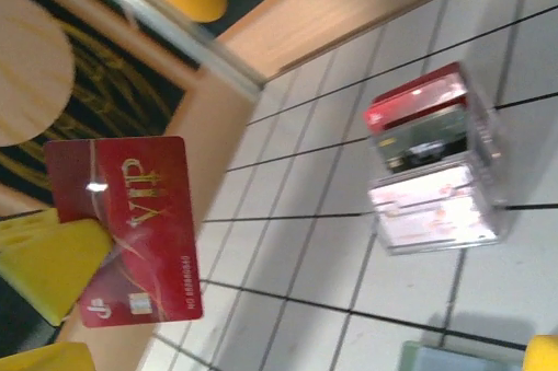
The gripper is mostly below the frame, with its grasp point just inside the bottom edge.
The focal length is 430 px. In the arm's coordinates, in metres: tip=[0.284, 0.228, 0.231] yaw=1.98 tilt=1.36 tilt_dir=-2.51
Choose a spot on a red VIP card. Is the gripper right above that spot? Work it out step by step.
Red VIP card: at (127, 232)
Where the gripper would land: below the image
Offset right in the image: about -0.080 m
Offset up in the image: about 0.077 m
Image right, in the arm's axes = (cos(yaw), sin(yaw)) = (cos(1.98), sin(1.98)) = (-0.398, 0.917)
Image up, in the arm's axes = (-sin(yaw), cos(yaw)) = (-0.917, -0.398)
Move = offset right * image right + offset up * image up = -0.080 * (-0.398, 0.917) + 0.077 * (-0.917, -0.398) = (-0.039, -0.104) m
New position = tip + move = (0.284, 0.228) + (-0.039, -0.104) = (0.245, 0.124) m
Length of the move = sqrt((-0.039)^2 + (-0.104)^2) = 0.111 m
Lined up (within 0.02 m)? 0.111 >= 0.02, so no
